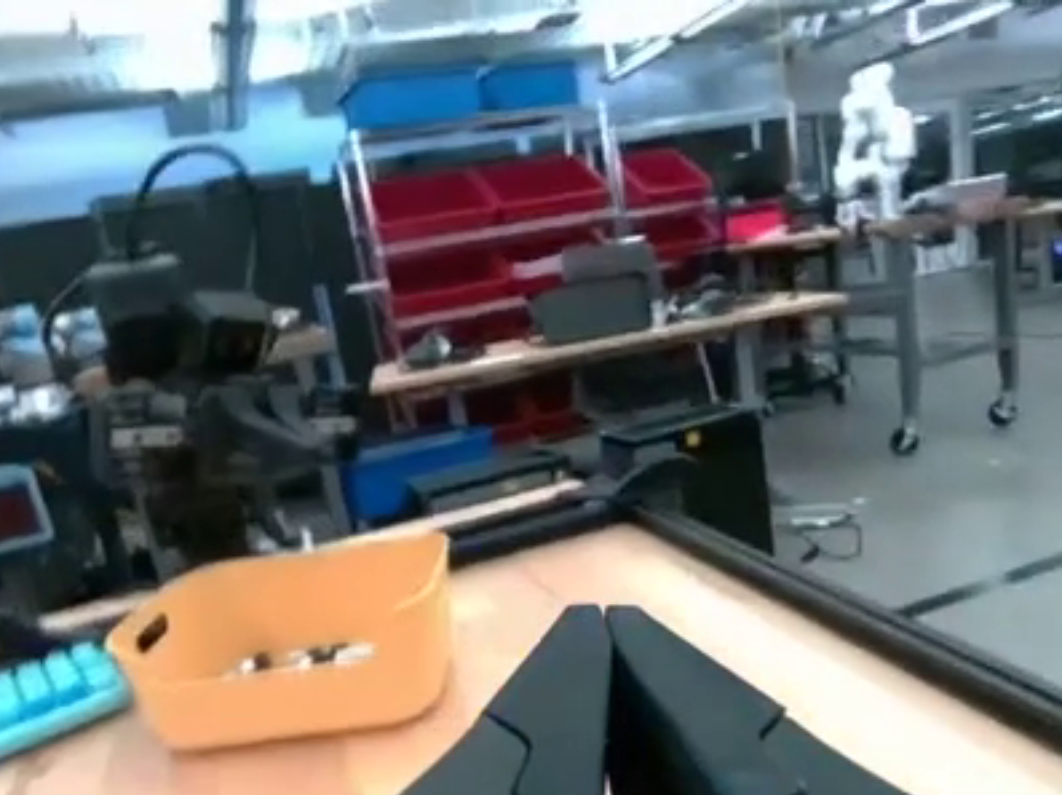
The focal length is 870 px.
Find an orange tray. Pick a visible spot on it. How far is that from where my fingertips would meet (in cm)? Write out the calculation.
Where the fingertips would meet: at (611, 634), depth ≈ 10.9 cm
Orange tray: at (349, 600), depth ≈ 59.7 cm
Forward = object depth - fingertip depth = 59.7 - 10.9 = 48.8 cm
Right of the fingertips ≈ -13.3 cm
Down from the fingertips ≈ 6.0 cm
Total distance = sqrt(forward^2 + right^2 + down^2) = sqrt(48.8^2 + (-13.3)^2 + 6.0^2) = 50.9 cm
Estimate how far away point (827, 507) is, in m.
2.84
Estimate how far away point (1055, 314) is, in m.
5.24
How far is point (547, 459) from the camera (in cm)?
238.1
